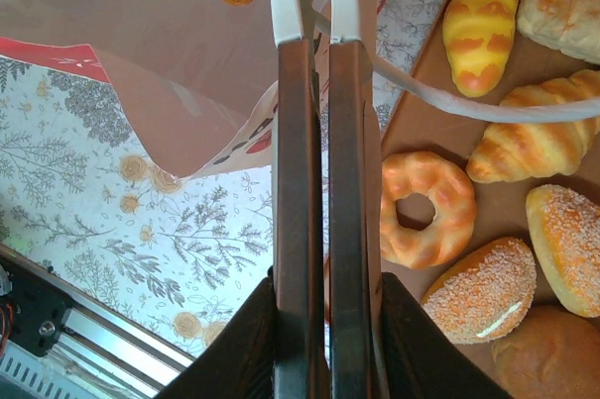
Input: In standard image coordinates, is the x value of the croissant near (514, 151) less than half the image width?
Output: no
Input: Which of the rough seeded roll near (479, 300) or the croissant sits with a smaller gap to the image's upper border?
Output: the croissant
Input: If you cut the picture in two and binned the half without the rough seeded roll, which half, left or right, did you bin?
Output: left
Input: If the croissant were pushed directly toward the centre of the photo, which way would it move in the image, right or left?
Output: left
